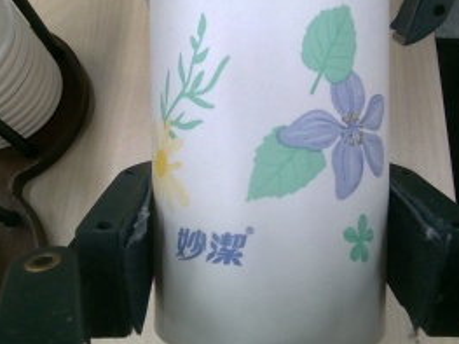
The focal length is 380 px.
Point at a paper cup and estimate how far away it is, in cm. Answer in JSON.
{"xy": [269, 37], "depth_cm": 6.9}
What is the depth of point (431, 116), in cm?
22.0
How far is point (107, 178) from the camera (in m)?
0.21
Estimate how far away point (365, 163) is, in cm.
7.5
